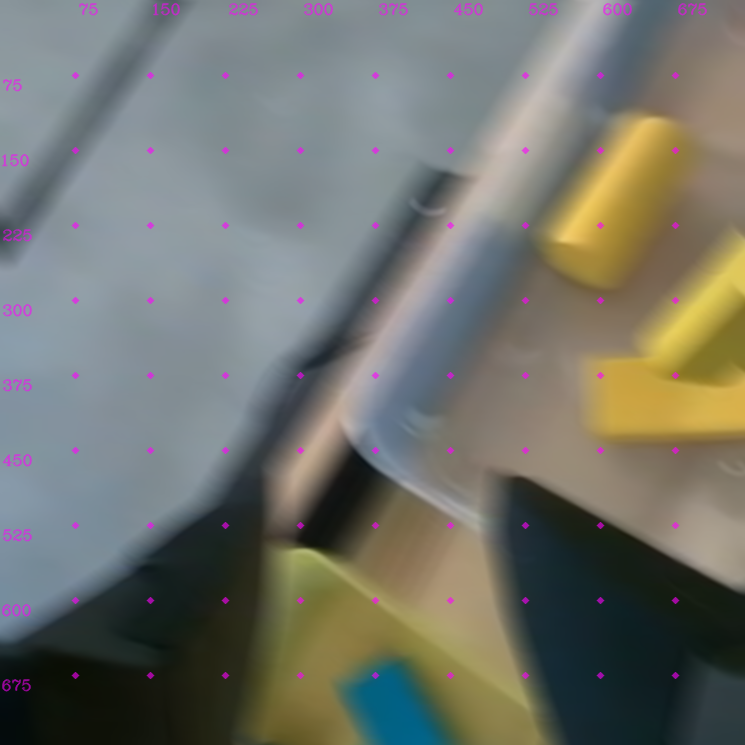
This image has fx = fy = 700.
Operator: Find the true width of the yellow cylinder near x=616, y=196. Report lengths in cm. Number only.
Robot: 3.1
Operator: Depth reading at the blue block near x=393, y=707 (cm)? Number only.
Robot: 24.5
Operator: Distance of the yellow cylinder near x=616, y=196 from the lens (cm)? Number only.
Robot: 25.8
